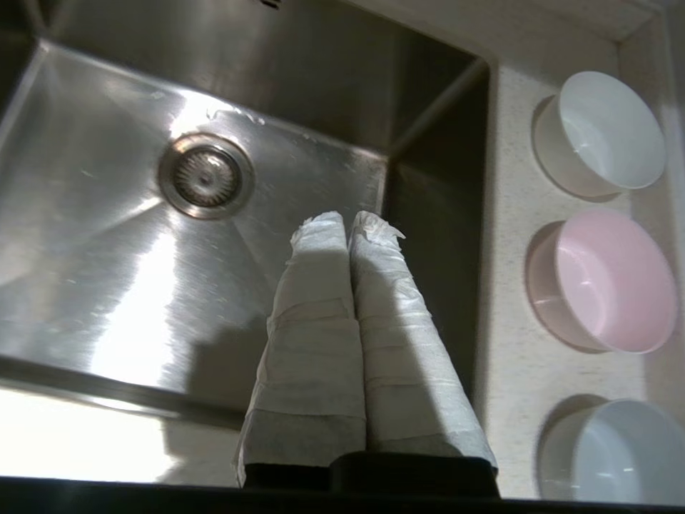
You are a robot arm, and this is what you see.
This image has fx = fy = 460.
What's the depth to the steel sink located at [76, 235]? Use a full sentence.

The distance between the lens and the steel sink located at [76, 235] is 19.4 in.

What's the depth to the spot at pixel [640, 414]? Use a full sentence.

The distance between the lens and the spot at pixel [640, 414] is 15.2 in.

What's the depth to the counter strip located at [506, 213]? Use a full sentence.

The distance between the lens and the counter strip located at [506, 213] is 16.7 in.

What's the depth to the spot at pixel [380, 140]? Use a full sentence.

The distance between the lens and the spot at pixel [380, 140] is 24.9 in.

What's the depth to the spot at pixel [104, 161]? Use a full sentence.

The distance between the lens and the spot at pixel [104, 161] is 20.8 in.

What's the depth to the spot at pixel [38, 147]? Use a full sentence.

The distance between the lens and the spot at pixel [38, 147] is 19.9 in.

